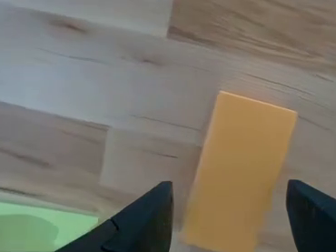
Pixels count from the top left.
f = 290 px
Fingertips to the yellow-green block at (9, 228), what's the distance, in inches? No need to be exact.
4 inches.
